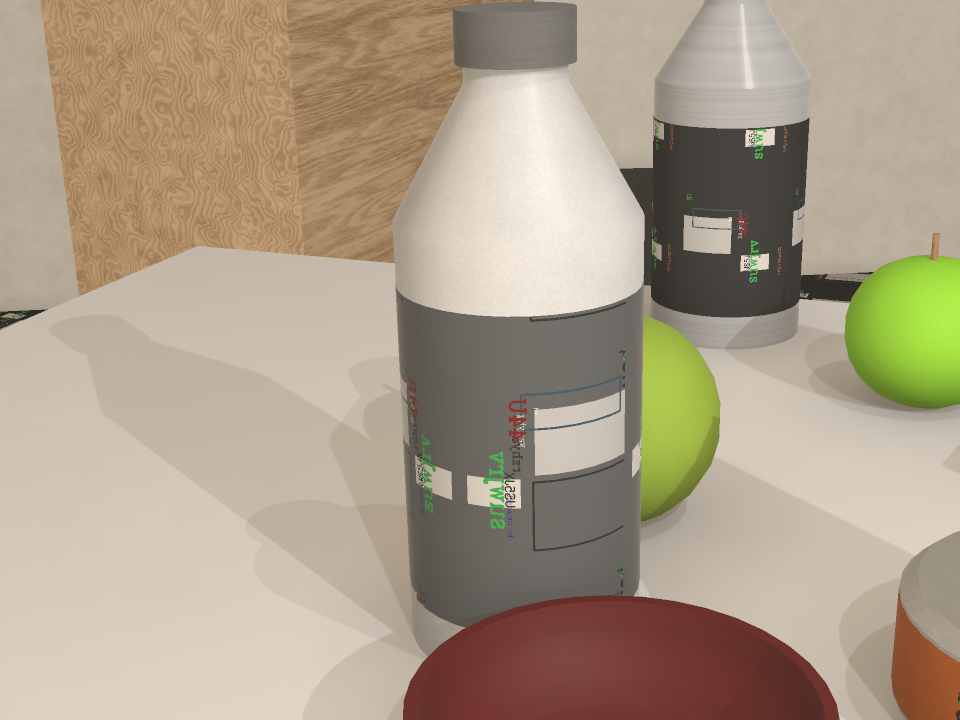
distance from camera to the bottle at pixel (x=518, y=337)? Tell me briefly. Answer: It's roughly 12.5 inches from the lens.
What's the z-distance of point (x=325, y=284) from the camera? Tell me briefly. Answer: It's about 28.0 inches away.
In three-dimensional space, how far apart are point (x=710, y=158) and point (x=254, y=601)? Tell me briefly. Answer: Best guess: 11.3 inches.
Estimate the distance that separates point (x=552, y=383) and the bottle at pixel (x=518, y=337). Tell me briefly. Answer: ~0.6 inches
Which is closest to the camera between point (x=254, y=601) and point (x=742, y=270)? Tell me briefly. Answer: Point (x=254, y=601), it seems.
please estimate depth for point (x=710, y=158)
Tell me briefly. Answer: It's roughly 22.5 inches from the lens.
